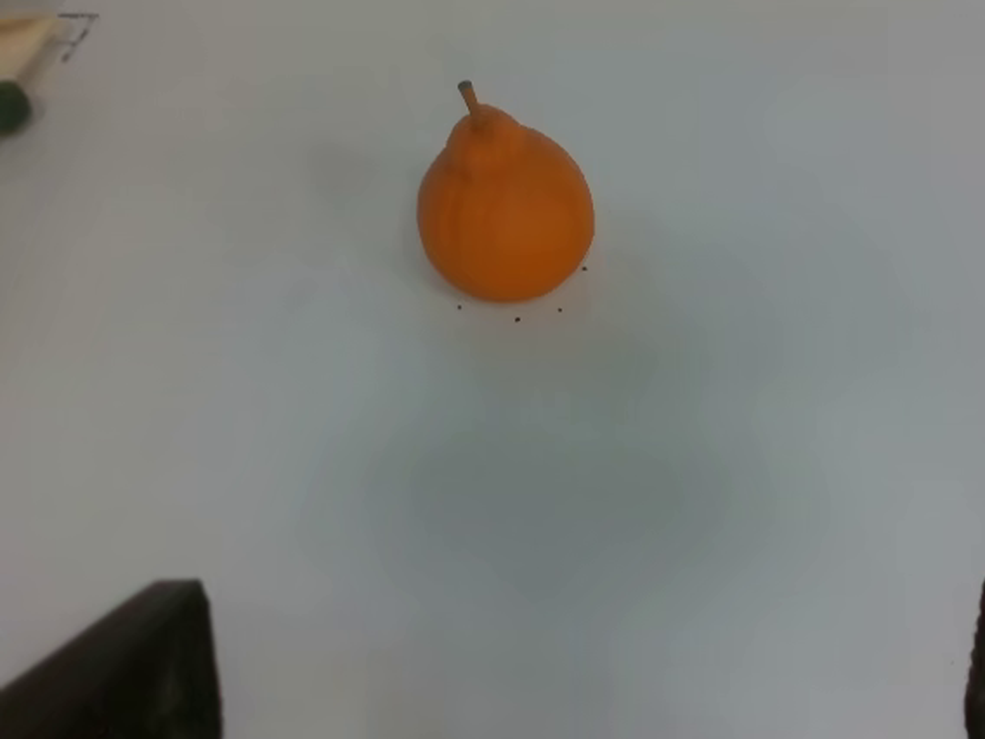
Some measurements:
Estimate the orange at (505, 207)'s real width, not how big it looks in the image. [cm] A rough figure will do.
The width of the orange at (505, 207) is 8 cm.
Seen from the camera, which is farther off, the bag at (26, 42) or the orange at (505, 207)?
From the camera's viewpoint, the farther of the bag at (26, 42) and the orange at (505, 207) is the bag.
